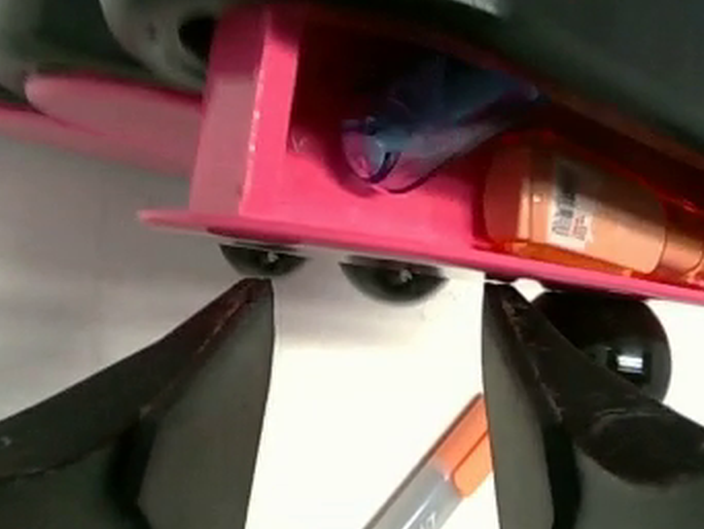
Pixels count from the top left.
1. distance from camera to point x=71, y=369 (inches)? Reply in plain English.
Along the camera's viewing axis, point x=71, y=369 is 9.8 inches out.
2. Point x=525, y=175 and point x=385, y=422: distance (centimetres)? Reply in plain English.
The distance of point x=525, y=175 from point x=385, y=422 is about 21.5 centimetres.
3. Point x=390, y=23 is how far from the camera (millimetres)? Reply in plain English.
In this image, the depth of point x=390, y=23 is roughly 85 millimetres.
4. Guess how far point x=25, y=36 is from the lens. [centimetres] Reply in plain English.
Measured from the camera, point x=25, y=36 is 11.2 centimetres away.
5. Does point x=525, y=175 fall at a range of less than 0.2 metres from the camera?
yes
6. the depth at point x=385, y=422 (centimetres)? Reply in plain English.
Looking through the camera, point x=385, y=422 is about 32.6 centimetres away.
